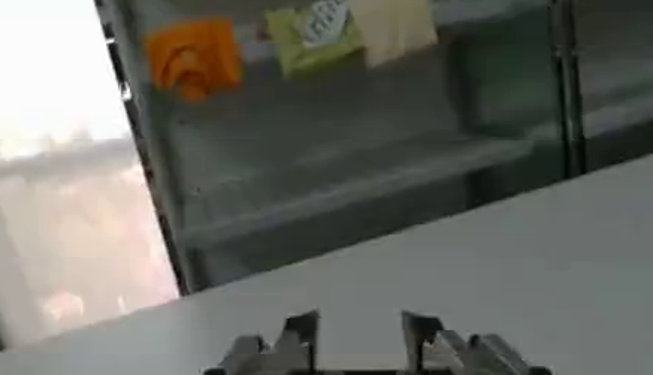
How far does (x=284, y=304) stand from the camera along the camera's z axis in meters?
0.488

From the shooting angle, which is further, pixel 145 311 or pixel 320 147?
pixel 320 147

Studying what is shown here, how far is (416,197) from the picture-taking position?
5.192 ft

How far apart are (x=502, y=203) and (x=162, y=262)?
4.250 ft

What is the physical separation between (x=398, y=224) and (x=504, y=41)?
24.47 inches

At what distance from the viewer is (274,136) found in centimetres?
147.9

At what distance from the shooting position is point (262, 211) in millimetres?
1133

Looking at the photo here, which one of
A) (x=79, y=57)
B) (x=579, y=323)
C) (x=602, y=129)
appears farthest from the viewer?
(x=79, y=57)

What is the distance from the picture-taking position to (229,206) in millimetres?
1216

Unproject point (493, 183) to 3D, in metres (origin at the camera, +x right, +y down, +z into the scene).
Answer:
(0.546, -0.014, 1.603)

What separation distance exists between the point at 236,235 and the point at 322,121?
0.546 meters

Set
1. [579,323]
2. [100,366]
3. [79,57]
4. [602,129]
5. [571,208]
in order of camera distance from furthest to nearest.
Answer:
[79,57] > [602,129] > [571,208] > [100,366] > [579,323]

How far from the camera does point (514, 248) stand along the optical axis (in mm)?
502

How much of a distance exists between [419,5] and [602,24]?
3.158 ft

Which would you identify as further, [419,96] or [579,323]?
[419,96]

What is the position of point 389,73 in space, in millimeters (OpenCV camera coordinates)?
(194, -350, 1538)

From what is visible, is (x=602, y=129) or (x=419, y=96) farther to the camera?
(x=419, y=96)

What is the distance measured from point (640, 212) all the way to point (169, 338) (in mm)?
506

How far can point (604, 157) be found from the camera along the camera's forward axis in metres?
1.775

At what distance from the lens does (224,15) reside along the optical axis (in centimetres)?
141.8

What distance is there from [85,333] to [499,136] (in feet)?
3.924

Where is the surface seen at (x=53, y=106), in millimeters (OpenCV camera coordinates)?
(-834, -245, 1514)

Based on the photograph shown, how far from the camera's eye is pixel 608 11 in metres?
1.725
